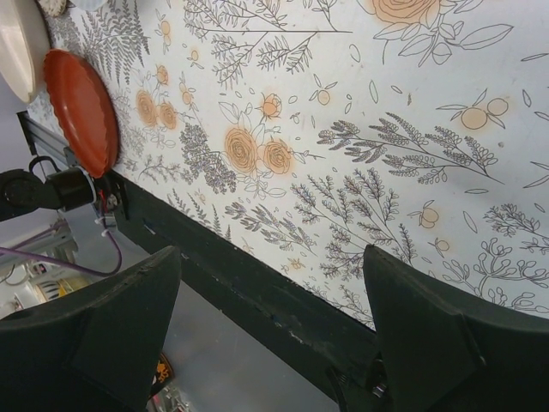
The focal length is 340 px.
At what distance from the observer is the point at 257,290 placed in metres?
0.360

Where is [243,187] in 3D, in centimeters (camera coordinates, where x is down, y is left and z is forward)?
(-2.0, 2.9, 30.8)

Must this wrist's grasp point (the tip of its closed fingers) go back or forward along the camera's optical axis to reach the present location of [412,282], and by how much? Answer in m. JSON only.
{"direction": "back", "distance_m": 0.051}

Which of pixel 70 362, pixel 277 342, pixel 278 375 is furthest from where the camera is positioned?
pixel 278 375

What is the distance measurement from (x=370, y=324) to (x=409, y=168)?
136mm

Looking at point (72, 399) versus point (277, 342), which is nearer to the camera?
point (72, 399)

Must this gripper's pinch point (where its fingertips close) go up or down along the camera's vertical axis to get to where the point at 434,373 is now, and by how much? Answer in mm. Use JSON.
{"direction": "down", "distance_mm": 21}

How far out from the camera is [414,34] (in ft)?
0.557

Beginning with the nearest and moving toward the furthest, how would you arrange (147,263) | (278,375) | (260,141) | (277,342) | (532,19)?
(147,263) → (532,19) → (260,141) → (277,342) → (278,375)

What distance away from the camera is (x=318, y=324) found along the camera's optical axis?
0.312 metres

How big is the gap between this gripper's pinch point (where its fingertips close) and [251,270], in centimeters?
21.1

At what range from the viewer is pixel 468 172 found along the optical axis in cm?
17.8

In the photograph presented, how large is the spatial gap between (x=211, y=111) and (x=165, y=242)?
9.30 inches

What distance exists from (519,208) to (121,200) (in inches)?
19.28

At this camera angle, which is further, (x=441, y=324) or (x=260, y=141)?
(x=260, y=141)

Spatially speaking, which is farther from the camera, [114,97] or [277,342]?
[114,97]

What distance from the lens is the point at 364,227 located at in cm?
23.6

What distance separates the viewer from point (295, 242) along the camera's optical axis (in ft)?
0.951

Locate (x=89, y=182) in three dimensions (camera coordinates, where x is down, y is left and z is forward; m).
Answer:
(-0.043, 0.293, 0.530)

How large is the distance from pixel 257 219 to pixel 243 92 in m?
0.112

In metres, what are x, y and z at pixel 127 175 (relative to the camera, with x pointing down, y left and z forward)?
(-0.048, 0.205, 0.467)

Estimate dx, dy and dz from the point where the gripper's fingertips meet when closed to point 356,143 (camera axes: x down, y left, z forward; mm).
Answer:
(-61, -54, 66)

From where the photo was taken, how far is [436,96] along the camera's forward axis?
0.571 ft

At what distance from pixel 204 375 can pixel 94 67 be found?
1.638 ft

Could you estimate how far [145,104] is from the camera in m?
0.366

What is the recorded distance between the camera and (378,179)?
21.5 cm

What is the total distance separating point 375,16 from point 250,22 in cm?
9.3
